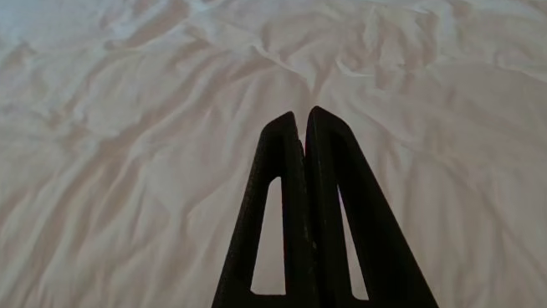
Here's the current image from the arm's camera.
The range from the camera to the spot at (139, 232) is 0.415m.
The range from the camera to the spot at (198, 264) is 0.403m.
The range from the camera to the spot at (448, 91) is 0.560m.
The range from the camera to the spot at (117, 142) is 0.472m.
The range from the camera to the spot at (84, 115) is 0.493m.
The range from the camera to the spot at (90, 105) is 0.503m.
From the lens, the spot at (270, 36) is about 0.617m away.
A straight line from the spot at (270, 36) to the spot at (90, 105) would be 0.220m long.
